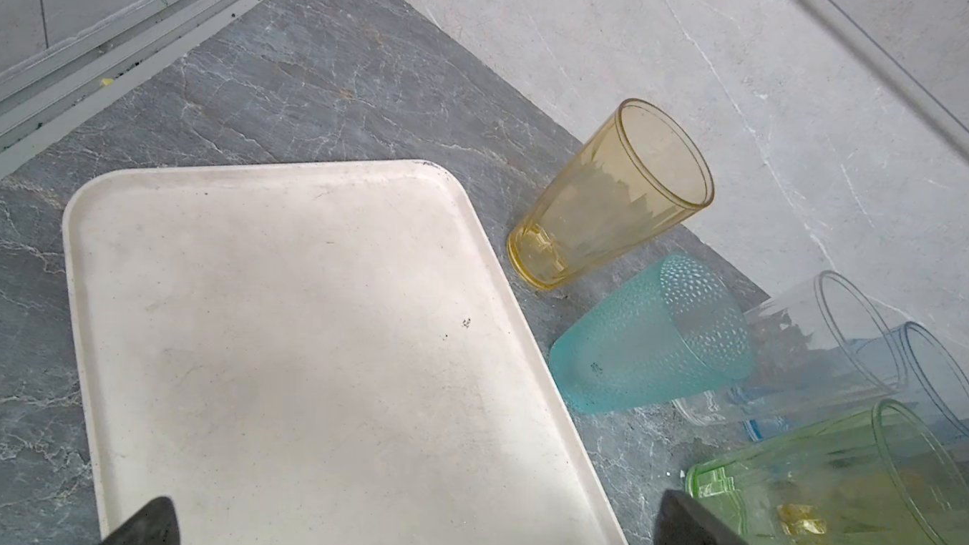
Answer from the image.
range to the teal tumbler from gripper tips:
232 mm
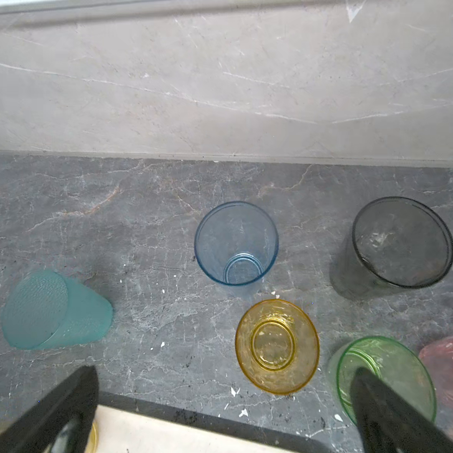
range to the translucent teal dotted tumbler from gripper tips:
266 mm
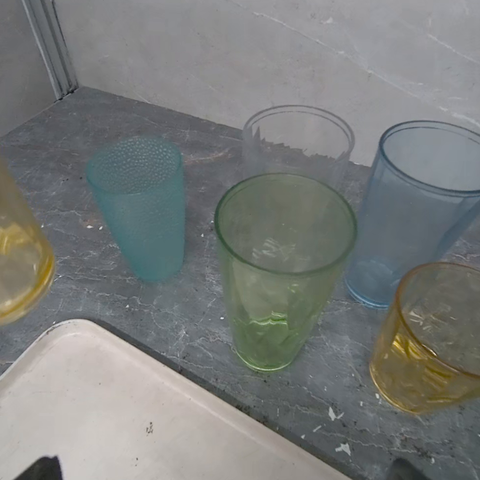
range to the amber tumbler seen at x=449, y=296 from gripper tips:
229 mm
